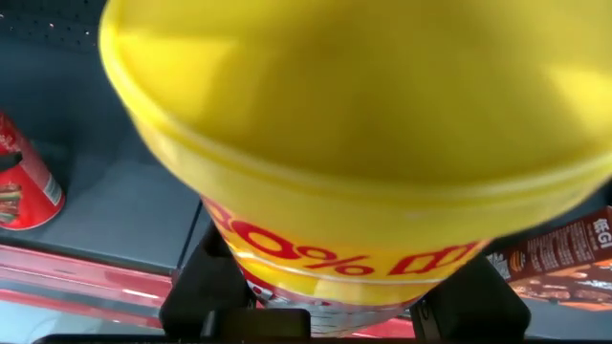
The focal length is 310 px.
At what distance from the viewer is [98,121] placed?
441 millimetres

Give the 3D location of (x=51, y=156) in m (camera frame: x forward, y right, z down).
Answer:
(0.412, -0.342, -0.021)

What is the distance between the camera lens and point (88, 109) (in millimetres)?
451

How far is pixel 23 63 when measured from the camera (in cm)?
48.5

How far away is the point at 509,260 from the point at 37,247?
527 millimetres

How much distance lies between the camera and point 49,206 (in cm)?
35.3

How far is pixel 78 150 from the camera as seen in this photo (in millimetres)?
417

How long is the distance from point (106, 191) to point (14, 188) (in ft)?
0.310

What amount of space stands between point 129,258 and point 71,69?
0.338m

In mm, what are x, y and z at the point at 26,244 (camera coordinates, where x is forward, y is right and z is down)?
(357, -326, 84)

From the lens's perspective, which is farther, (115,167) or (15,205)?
(115,167)

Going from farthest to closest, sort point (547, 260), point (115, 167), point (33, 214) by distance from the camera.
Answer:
point (115, 167), point (33, 214), point (547, 260)

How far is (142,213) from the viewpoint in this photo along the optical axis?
382mm

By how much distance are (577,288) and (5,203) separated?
570mm

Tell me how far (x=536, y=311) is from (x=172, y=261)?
1.409 feet

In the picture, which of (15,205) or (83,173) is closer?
(15,205)

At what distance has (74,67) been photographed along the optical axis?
0.490 m

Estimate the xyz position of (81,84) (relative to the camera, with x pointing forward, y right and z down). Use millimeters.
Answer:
(473, -346, -134)

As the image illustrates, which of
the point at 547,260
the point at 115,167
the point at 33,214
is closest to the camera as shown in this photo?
the point at 547,260

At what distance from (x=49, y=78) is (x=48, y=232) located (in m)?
0.259

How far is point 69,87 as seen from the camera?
0.468m

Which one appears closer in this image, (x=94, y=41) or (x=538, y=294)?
(x=538, y=294)

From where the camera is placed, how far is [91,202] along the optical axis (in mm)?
384
